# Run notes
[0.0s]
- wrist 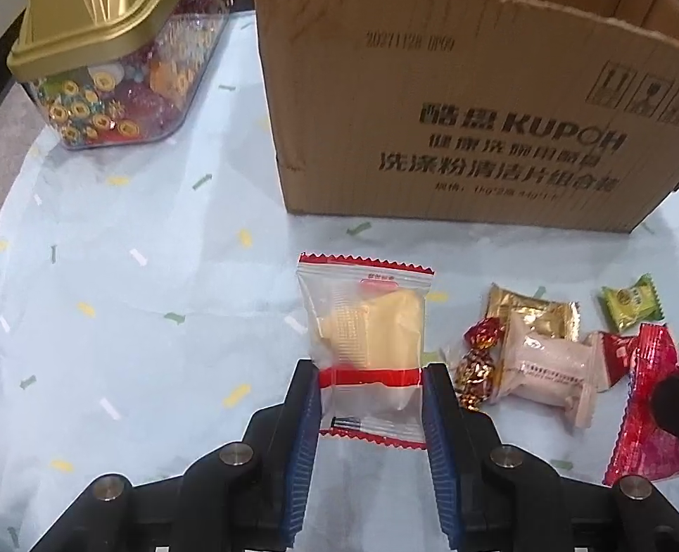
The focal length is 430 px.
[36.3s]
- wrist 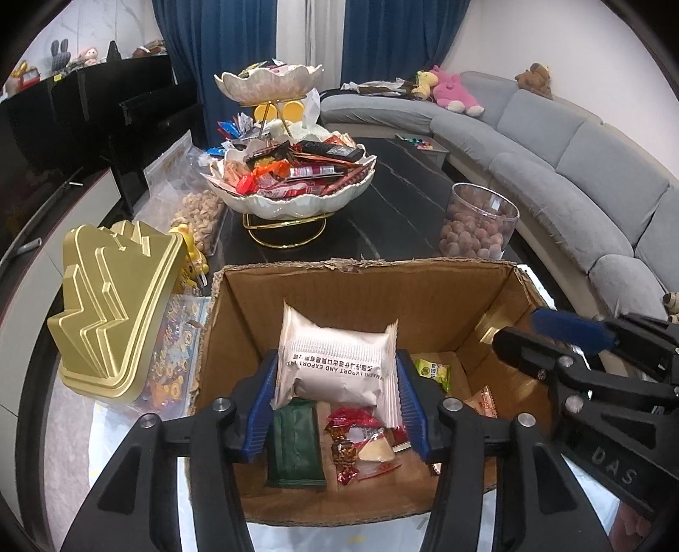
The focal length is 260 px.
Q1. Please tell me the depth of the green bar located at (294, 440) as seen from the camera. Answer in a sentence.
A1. The green bar located at (294, 440) appears at a camera distance of 203 millimetres.

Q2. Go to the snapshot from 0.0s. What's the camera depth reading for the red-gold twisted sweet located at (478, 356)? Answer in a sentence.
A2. The red-gold twisted sweet located at (478, 356) sits 205 millimetres from the camera.

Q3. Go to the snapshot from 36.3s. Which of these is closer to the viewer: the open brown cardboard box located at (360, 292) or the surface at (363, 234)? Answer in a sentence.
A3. Between the open brown cardboard box located at (360, 292) and the surface at (363, 234), the lens is nearest to the open brown cardboard box located at (360, 292).

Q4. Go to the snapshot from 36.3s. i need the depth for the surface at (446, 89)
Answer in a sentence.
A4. The z-distance from the camera to the surface at (446, 89) is 1578 millimetres.

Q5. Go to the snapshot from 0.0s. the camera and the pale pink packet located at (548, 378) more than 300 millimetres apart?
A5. no

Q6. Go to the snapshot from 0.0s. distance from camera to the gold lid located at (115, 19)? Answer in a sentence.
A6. The z-distance from the camera to the gold lid located at (115, 19) is 203 millimetres.

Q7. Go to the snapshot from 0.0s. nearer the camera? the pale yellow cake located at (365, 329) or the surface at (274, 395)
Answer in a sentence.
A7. Depth-wise, of the pale yellow cake located at (365, 329) and the surface at (274, 395), the nearer is the pale yellow cake located at (365, 329).

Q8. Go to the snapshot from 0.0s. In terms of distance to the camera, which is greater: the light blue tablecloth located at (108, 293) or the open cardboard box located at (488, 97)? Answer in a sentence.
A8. Between the open cardboard box located at (488, 97) and the light blue tablecloth located at (108, 293), the one that lies farther from the camera is the light blue tablecloth.

